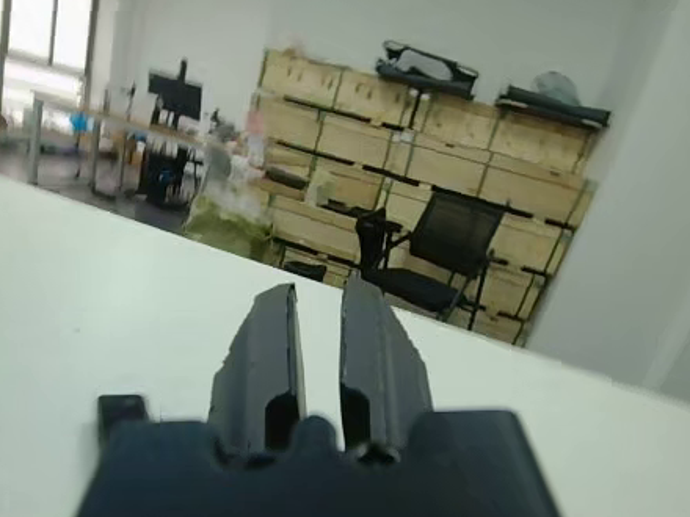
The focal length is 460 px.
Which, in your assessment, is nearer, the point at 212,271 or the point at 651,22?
the point at 212,271

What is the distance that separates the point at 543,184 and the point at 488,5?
4.094ft

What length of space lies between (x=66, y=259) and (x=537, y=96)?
2.800 m

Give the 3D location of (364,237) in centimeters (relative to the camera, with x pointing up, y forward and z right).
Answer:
(10.9, 250.6, 10.3)

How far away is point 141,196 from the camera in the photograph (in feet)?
14.200

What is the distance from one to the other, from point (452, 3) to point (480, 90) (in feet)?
1.890

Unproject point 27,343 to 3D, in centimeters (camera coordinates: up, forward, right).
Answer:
(-6.0, 31.8, -22.6)

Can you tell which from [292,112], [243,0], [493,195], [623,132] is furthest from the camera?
[243,0]

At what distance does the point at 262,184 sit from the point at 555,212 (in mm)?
1841

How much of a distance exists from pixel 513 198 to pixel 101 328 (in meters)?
2.702

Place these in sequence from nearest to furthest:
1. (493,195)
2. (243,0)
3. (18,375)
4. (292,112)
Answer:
(18,375) < (493,195) < (292,112) < (243,0)

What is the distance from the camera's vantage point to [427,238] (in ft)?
8.565

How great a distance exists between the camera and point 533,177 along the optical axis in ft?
9.010

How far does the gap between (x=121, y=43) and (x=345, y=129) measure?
9.183ft

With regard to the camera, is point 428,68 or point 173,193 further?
point 173,193

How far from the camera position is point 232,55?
4114mm

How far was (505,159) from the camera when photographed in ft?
9.174

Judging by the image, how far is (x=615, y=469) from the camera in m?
0.397

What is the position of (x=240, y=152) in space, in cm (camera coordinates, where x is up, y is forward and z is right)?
(73.9, 336.3, -73.7)

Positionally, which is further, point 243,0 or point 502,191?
point 243,0

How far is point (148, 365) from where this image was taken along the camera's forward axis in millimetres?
337

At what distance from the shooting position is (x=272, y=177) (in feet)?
10.860

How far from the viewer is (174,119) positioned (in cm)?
390.6
